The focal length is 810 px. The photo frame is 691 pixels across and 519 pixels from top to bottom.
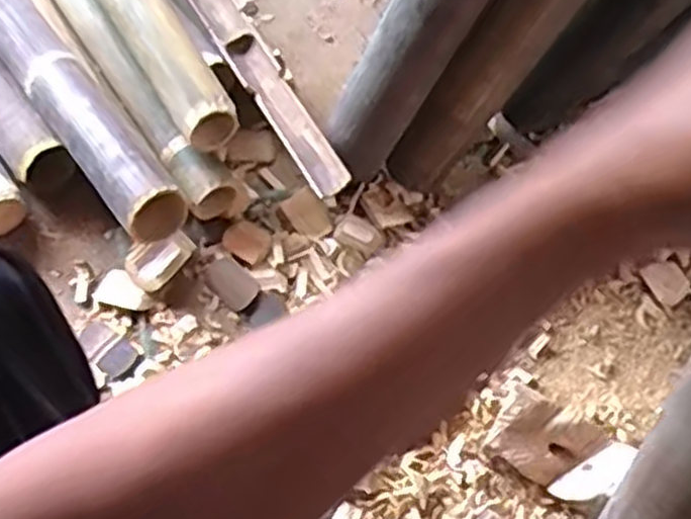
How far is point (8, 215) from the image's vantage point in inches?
31.33

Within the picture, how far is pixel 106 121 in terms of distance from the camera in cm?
74.1

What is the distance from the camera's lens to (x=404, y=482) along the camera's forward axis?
698mm

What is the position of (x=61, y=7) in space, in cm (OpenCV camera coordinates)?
(-32.3, -28.3, 90.6)

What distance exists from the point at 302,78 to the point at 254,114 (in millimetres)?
93

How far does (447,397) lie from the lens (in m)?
0.271

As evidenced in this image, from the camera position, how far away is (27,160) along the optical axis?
79.1 centimetres

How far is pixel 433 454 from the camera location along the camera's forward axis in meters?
0.716

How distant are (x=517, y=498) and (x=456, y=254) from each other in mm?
517

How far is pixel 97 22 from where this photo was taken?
0.900 m

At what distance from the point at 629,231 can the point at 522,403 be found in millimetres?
484

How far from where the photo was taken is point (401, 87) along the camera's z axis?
2.473ft

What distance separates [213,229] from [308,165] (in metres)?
0.124

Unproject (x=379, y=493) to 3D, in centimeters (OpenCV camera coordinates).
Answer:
(2.8, 20.3, 69.3)

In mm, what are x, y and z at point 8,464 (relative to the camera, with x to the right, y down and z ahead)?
(-116, 71, 265)

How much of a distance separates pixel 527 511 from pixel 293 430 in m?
0.514

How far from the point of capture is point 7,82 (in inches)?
32.45
